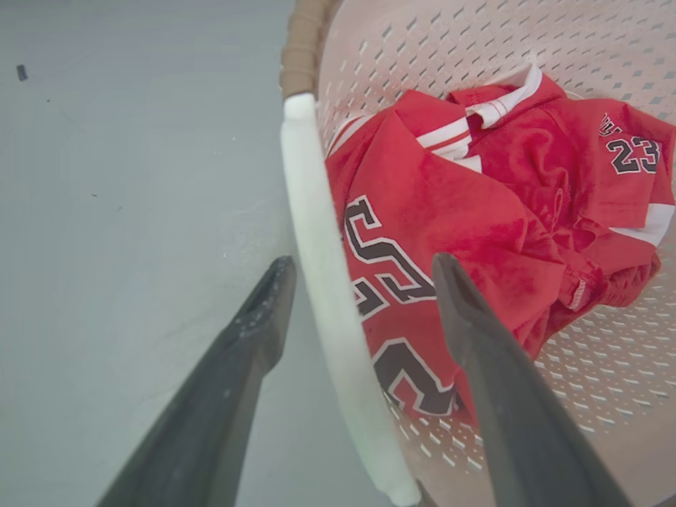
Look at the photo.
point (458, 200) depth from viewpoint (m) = 0.192
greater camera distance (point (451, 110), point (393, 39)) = point (451, 110)
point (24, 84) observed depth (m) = 0.261
